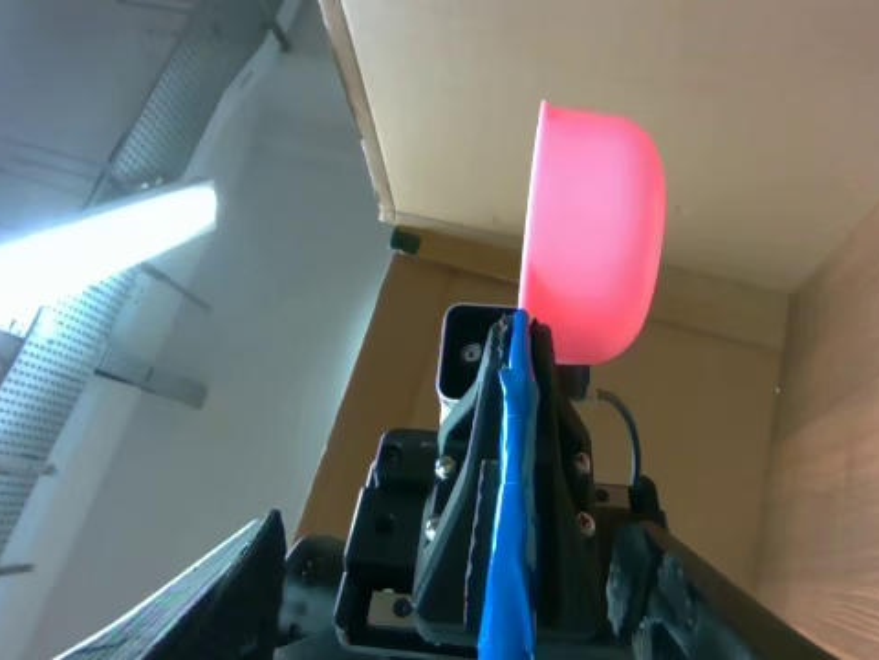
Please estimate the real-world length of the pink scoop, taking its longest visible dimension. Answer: 67 mm
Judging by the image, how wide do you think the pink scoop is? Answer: 35 mm
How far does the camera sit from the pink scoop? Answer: 150 mm
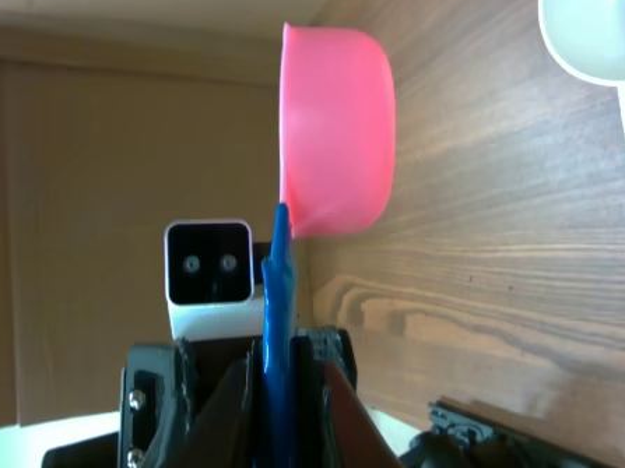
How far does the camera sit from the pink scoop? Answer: 126 mm
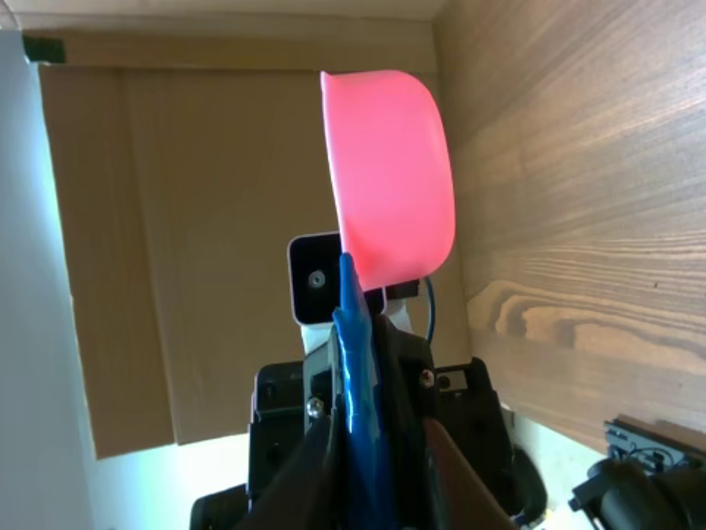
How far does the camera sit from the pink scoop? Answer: 134 mm
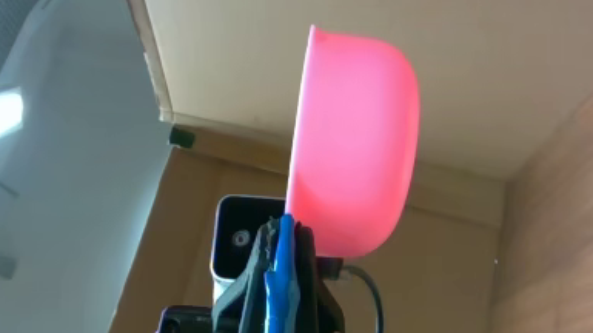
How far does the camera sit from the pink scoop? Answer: 140 mm
